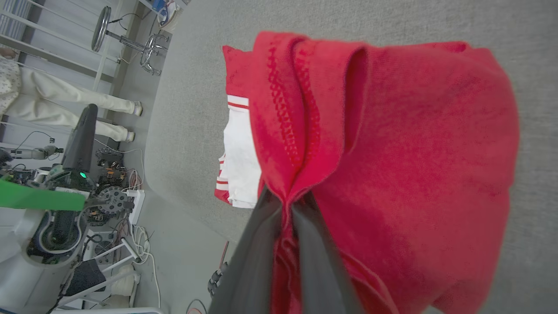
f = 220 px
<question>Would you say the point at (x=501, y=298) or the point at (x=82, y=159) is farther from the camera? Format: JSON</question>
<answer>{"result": "point at (x=82, y=159)"}</answer>
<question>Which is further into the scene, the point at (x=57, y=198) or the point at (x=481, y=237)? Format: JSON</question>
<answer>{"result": "point at (x=57, y=198)"}</answer>
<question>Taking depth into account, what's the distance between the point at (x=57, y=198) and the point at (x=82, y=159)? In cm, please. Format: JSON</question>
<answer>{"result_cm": 5.0}</answer>
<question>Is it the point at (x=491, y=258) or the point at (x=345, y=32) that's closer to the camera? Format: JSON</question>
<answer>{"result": "point at (x=491, y=258)"}</answer>
